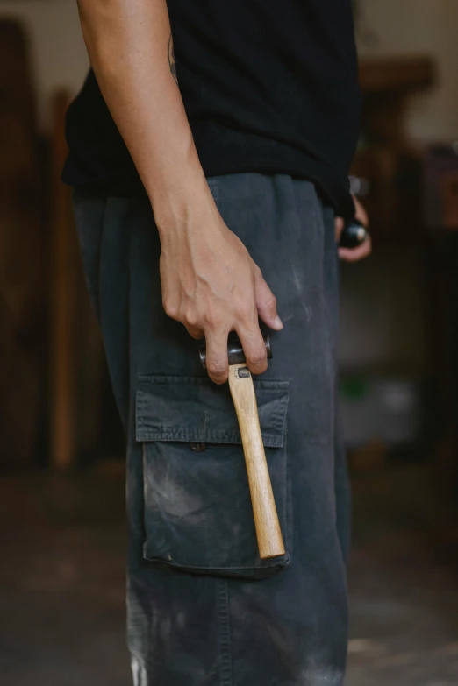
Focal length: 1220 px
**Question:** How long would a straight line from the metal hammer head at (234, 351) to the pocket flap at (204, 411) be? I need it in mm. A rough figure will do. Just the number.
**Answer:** 67

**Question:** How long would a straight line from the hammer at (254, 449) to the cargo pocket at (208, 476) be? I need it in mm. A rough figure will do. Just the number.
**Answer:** 64

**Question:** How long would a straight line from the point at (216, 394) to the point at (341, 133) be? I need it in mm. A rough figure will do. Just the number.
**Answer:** 313

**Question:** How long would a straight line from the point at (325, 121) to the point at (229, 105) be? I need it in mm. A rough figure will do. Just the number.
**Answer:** 118

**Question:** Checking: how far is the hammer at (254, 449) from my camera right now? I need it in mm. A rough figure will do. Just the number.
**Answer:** 1137

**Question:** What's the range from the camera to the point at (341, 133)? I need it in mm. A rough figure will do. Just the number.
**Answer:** 1269

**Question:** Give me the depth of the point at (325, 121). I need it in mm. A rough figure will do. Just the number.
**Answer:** 1247

